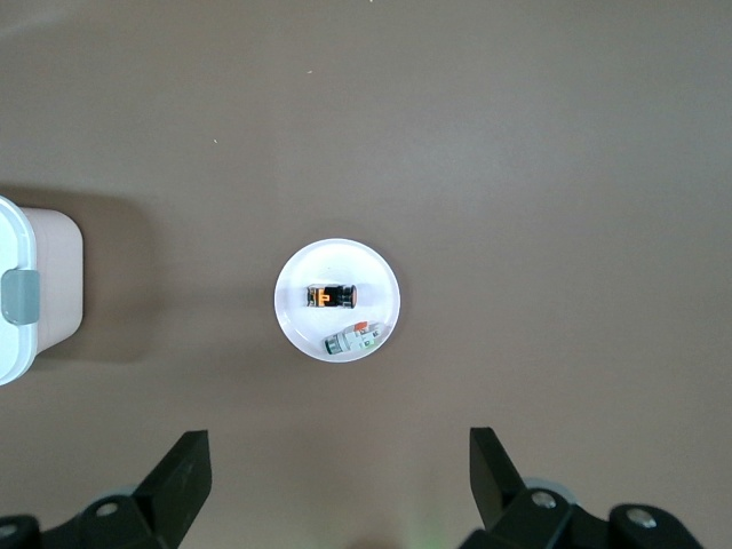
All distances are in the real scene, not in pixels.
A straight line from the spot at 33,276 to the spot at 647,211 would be 81.9 cm long.
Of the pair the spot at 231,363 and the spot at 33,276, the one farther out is the spot at 231,363.
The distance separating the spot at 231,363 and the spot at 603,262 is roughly 58.2 cm.
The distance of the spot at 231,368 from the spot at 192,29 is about 49.8 cm.
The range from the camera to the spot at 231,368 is 68.6 cm.
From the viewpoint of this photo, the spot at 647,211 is 64.1 cm away.
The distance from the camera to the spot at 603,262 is 65.2 cm.
